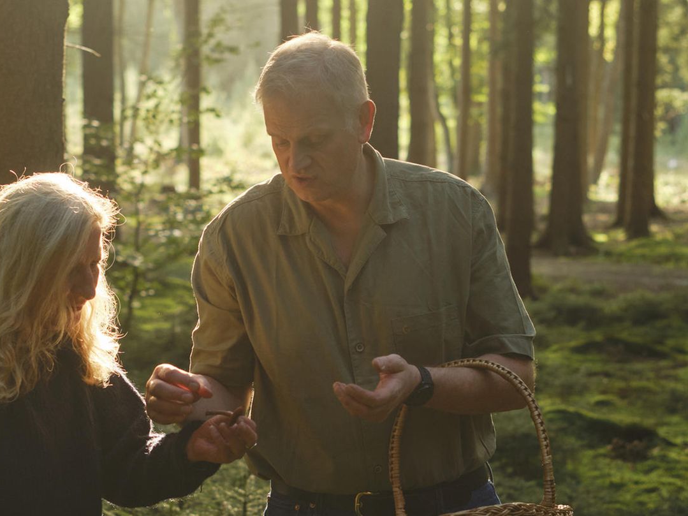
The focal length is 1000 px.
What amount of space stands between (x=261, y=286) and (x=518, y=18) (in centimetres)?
1163

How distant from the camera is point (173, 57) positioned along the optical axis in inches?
386

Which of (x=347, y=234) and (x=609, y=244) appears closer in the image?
(x=347, y=234)

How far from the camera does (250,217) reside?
2.94m

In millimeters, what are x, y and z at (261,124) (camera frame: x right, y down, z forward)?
(-4041, -6577, 49174)

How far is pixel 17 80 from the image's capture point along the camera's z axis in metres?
4.12

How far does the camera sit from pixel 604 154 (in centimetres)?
3725

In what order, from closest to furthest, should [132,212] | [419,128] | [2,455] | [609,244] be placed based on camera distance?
1. [2,455]
2. [132,212]
3. [419,128]
4. [609,244]

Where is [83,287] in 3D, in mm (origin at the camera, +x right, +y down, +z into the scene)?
(-713, 82, 2728)

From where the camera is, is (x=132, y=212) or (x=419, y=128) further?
(x=419, y=128)

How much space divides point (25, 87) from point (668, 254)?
55.2 feet

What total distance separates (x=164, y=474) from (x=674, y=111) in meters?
64.6

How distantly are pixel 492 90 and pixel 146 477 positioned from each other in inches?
1071

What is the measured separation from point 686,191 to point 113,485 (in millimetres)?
36405

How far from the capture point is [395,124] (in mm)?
7713

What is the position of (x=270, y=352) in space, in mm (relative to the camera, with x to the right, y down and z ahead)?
(-209, 267, 2832)

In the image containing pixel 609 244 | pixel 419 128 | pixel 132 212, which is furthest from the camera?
pixel 609 244

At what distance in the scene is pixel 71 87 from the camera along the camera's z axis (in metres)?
75.5

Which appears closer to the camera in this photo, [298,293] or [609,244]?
[298,293]

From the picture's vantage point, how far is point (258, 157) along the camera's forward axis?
47.4 meters

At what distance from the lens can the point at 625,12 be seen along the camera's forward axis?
78.8ft

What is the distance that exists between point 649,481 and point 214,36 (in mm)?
5788

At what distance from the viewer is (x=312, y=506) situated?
2.83 meters
